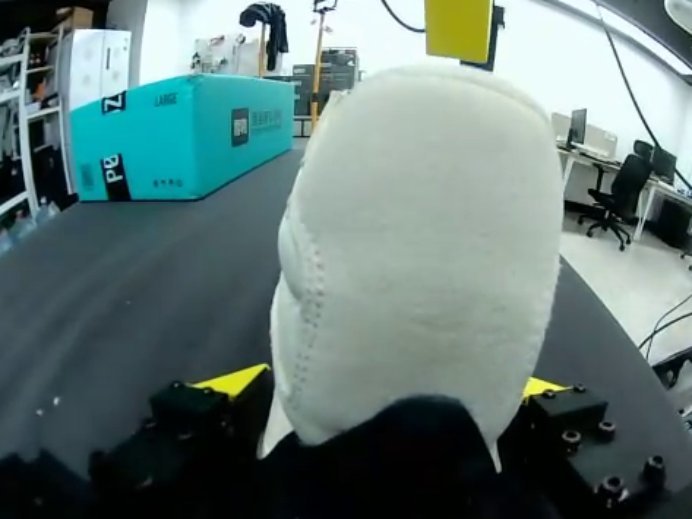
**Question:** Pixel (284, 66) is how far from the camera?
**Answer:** 2414 mm

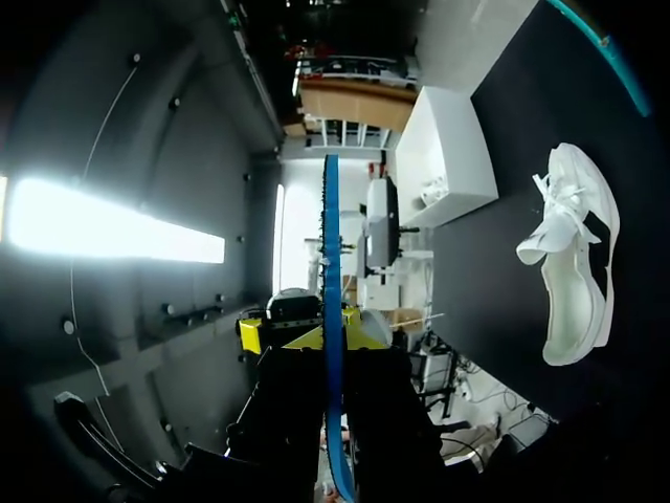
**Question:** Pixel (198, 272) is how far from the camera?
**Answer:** 3078 mm

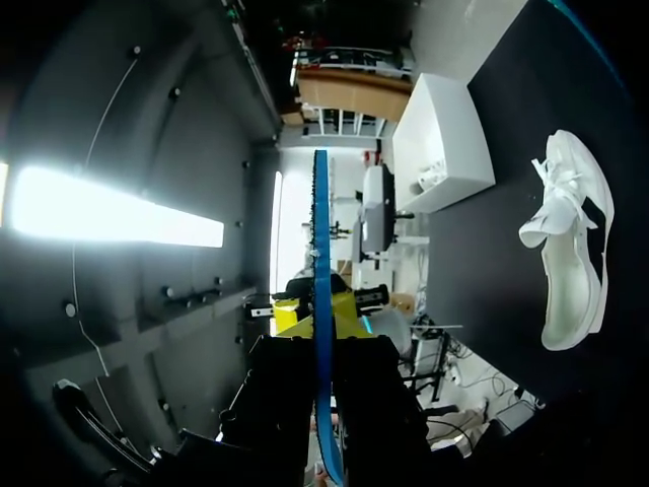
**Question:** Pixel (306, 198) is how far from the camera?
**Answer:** 4989 mm

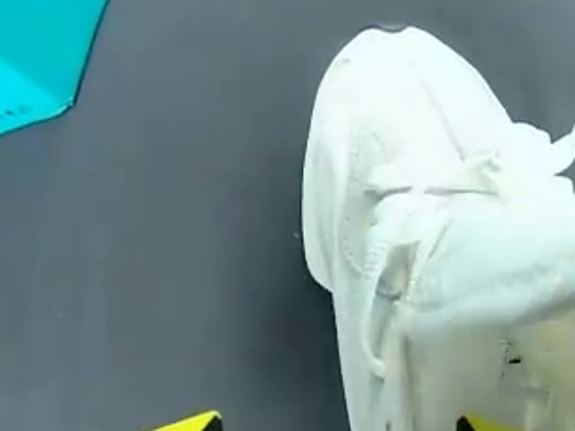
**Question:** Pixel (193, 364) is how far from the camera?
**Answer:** 189 mm

